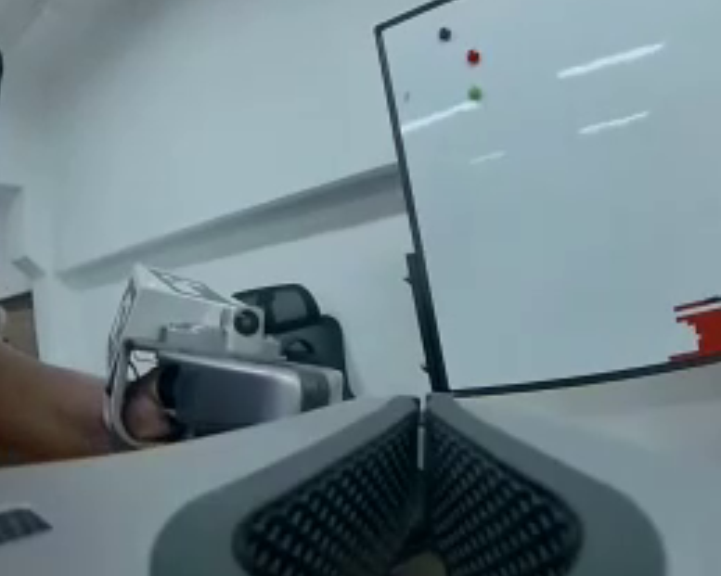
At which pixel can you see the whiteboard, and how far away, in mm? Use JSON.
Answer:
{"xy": [683, 157], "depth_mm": 601}

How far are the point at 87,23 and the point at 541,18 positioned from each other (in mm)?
3080

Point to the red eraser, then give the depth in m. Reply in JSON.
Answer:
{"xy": [705, 324], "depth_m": 0.622}

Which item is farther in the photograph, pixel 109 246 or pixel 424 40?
pixel 109 246

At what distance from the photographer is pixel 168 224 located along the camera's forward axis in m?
2.033

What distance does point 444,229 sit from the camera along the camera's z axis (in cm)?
88.1

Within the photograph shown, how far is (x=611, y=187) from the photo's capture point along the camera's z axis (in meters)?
0.684

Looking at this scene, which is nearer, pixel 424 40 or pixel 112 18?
pixel 424 40

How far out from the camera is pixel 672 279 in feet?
2.118

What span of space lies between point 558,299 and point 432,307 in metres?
0.270

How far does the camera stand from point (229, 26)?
174.7cm

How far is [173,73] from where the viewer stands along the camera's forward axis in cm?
196.9

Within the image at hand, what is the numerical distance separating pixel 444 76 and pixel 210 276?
1540 mm

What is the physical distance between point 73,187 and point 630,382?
3.268 metres

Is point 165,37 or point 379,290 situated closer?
point 379,290

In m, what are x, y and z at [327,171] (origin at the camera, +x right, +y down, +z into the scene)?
(-0.131, -0.426, 1.516)

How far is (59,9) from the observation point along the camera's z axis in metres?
2.120

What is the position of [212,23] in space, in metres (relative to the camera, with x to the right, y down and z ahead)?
(-0.785, -1.270, 1.807)

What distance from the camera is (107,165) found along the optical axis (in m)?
2.340
